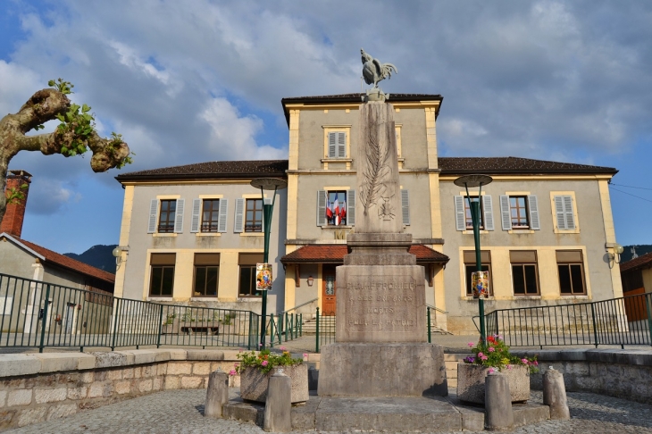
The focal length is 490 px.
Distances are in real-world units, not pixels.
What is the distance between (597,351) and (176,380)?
7740mm

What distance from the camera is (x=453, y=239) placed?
23.2 metres

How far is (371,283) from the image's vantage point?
7434mm

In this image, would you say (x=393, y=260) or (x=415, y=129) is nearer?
(x=393, y=260)

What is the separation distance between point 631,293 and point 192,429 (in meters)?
27.7

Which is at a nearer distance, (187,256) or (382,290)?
(382,290)

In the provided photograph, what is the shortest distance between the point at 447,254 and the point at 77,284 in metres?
19.2

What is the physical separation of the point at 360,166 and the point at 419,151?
52.2ft

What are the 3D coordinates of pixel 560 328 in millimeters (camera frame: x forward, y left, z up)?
(21578, -10373, -4920)

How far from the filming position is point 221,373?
21.1 ft

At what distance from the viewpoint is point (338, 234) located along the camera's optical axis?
22672mm

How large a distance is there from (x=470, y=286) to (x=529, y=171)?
6.40 m

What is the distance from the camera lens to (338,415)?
18.4 ft

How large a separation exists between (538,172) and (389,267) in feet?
62.2

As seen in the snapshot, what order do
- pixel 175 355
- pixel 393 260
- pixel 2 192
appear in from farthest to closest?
pixel 175 355, pixel 393 260, pixel 2 192

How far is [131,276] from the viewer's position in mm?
23656

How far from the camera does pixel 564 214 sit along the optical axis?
23.3 metres

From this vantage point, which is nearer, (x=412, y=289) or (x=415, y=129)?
(x=412, y=289)

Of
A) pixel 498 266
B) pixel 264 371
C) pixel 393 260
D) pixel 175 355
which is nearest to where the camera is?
pixel 264 371

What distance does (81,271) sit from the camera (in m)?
25.5

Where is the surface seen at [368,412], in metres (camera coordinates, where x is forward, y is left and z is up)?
(5.67, -0.49, -2.27)

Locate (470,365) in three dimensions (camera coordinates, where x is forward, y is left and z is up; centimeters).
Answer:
(638, -189, -194)

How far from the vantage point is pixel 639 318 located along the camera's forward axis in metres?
9.17
